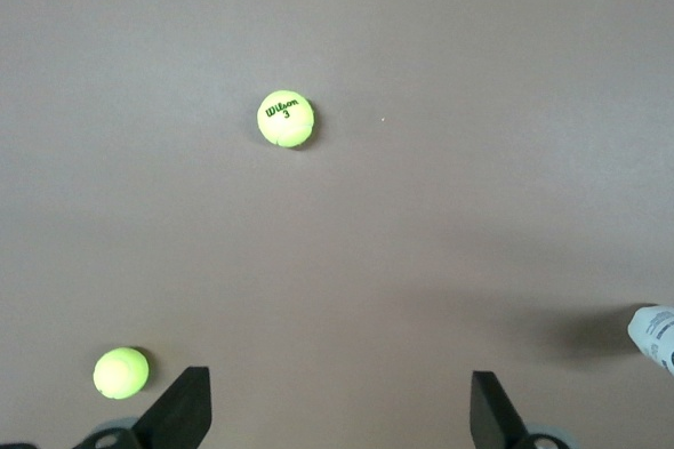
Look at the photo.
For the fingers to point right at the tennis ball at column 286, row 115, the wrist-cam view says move up.
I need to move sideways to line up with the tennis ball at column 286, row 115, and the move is nine centimetres left.
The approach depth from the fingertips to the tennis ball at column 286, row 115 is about thirty-eight centimetres.
